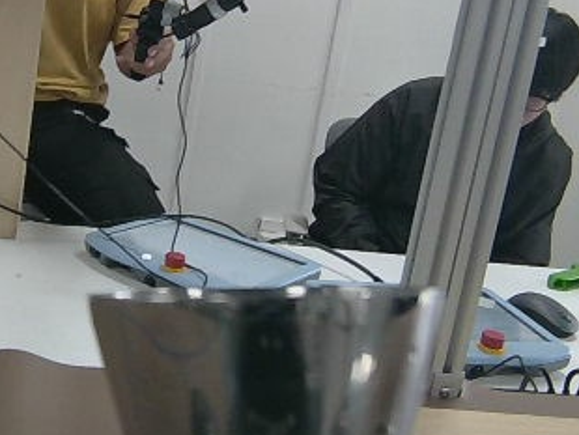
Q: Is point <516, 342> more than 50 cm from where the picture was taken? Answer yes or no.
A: yes
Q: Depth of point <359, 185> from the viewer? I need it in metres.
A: 1.815 m
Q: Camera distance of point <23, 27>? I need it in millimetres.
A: 1192 mm
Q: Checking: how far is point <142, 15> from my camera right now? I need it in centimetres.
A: 129.5 cm
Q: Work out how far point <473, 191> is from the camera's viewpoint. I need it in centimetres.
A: 73.3 cm
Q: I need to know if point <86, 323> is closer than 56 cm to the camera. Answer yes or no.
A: no
